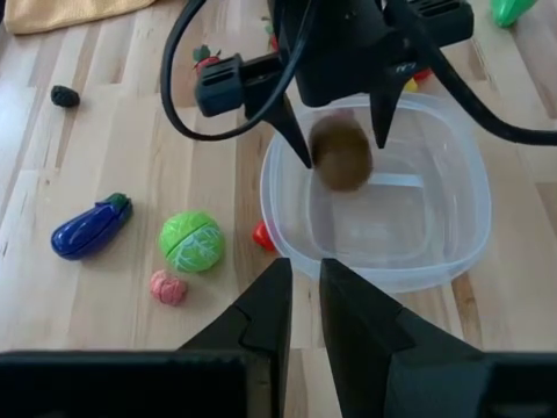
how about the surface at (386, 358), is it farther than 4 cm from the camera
Yes.

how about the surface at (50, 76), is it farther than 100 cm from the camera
No.

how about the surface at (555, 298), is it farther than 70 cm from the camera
No.

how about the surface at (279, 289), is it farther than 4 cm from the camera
Yes.

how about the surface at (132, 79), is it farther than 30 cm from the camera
Yes.

